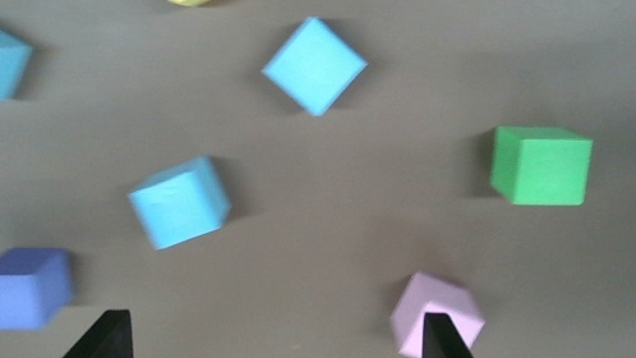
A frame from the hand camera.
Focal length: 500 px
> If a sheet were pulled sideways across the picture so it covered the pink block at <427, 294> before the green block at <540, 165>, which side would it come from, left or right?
Left.
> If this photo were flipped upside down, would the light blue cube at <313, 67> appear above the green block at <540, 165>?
No.
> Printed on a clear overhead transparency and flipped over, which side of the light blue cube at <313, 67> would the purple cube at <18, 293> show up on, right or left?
Right.
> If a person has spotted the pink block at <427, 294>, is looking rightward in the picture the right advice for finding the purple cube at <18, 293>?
No.
